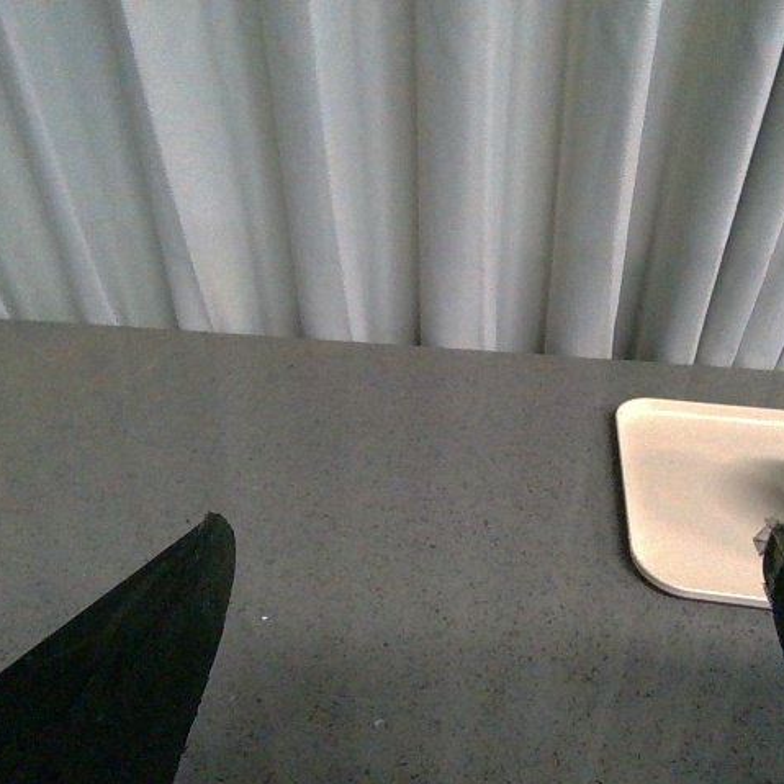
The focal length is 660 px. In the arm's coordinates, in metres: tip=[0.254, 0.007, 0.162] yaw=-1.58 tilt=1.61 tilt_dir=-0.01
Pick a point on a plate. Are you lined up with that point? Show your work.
Plate: pixel (712, 493)
Going straight down, the gripper lands: below the picture
Error right in the picture ≈ 0.206 m
Error up in the picture ≈ 0.321 m
Picture right, in the arm's axes = (cos(yaw), sin(yaw)) = (cos(-1.58), sin(-1.58)) = (-0.009, -1.000)
Picture up, in the arm's axes = (-sin(yaw), cos(yaw)) = (1.000, -0.009)
Move = error right * picture right + error up * picture up = 0.206 * (-0.009, -1.000) + 0.321 * (1.000, -0.009) = (0.319, -0.209) m
Target = tip + move = (0.254, 0.007) + (0.319, -0.209) = (0.573, -0.202) m
Length of the move = sqrt(0.319^2 + (-0.209)^2) = 0.381 m
Lined up (within 0.02 m)? 0.381 >= 0.02, so no
